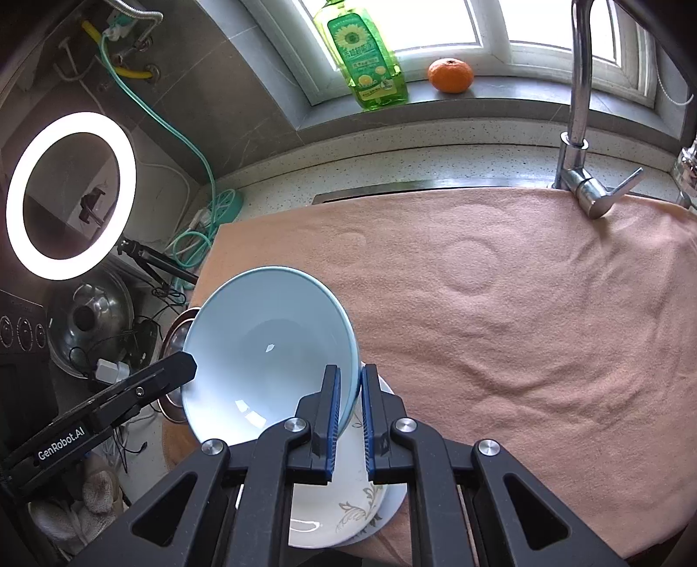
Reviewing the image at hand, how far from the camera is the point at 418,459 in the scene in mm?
62

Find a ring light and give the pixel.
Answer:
[69, 196]

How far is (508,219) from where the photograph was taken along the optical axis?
0.258 meters

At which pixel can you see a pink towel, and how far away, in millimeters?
(501,305), 225 millimeters

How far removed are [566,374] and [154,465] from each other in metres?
0.667

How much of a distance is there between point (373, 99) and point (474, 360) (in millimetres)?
411

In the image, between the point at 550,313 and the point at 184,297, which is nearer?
the point at 550,313

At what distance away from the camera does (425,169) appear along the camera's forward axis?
1.252 ft

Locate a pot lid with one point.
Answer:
(87,319)

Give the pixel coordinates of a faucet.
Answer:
(579,144)

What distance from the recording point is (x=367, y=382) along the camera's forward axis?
0.105 meters

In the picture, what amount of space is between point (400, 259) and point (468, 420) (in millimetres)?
179

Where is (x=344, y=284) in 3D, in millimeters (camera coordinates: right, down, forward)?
(-6, -21, 304)

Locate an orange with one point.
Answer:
[451,74]

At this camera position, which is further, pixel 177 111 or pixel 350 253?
pixel 177 111

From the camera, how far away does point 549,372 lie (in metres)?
0.185

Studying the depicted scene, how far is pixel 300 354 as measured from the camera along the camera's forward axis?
14.8 centimetres

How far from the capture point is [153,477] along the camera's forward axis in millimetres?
346

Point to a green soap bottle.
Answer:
(365,57)

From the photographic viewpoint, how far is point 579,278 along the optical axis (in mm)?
198

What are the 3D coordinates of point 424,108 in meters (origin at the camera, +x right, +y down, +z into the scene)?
(0.121, -0.315, 0.341)

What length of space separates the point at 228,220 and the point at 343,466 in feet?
1.722

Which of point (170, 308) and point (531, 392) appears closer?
point (531, 392)
